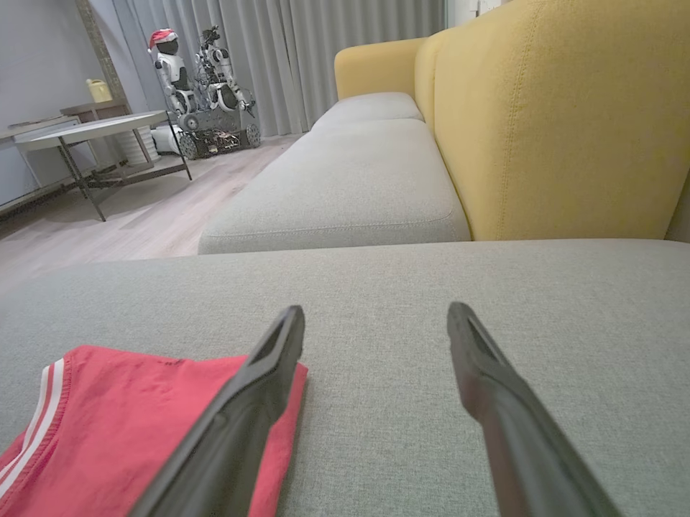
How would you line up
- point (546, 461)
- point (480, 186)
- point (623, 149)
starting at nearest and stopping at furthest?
point (546, 461), point (623, 149), point (480, 186)

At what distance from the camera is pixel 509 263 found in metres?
0.411

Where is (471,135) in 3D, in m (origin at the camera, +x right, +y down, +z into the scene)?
(0.251, -0.244, 0.703)

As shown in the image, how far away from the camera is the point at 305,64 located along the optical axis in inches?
142.15

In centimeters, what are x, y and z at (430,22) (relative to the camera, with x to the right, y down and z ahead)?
(78.7, -215.6, 331.6)

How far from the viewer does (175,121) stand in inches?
136.16

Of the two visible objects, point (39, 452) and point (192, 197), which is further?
point (192, 197)

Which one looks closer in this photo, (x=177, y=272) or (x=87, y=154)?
(x=177, y=272)

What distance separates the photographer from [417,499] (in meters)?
0.201

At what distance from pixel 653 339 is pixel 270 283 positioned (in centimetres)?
39.1

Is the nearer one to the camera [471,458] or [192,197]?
[471,458]

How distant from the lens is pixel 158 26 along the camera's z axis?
3.524 m

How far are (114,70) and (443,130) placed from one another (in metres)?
3.289

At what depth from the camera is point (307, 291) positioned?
405mm

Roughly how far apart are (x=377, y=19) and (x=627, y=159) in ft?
11.555

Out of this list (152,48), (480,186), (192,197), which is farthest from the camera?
(152,48)

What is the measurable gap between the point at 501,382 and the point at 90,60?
4.076 metres

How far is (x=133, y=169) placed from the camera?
312.1 cm

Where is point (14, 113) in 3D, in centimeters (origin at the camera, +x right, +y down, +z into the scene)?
(-221.2, -96.8, 249.2)

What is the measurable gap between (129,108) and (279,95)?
1.348 metres

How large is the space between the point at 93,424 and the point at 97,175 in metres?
3.112

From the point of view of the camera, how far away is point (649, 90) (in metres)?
0.460

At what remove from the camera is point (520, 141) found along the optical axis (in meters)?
0.530
